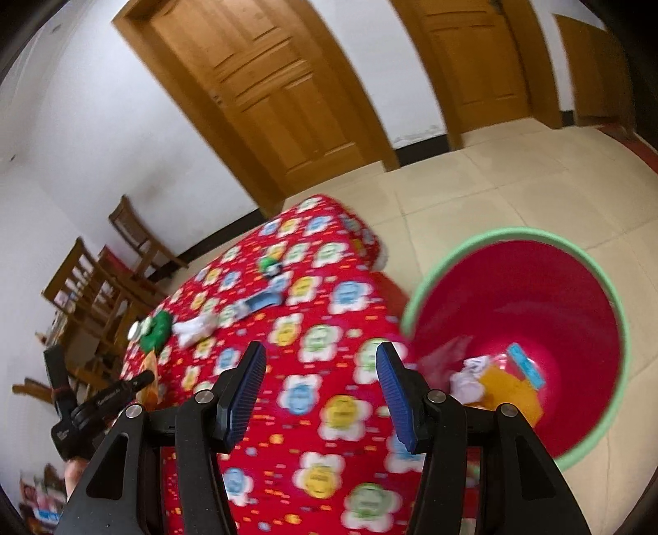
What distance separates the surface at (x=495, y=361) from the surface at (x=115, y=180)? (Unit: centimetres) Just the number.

243.7

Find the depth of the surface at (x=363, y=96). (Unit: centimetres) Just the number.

108.2

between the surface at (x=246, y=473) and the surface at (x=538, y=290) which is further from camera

surface at (x=538, y=290)

